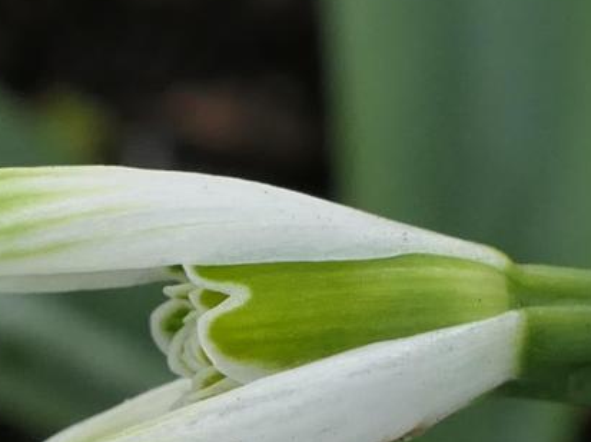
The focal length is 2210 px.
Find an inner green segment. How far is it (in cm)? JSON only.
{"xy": [348, 303], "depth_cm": 7.9}
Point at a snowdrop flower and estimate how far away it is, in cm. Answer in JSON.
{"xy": [238, 352], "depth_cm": 7.9}
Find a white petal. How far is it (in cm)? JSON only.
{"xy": [95, 229], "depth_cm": 7.7}
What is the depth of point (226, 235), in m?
0.078
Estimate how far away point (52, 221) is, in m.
0.077
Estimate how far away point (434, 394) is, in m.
0.078
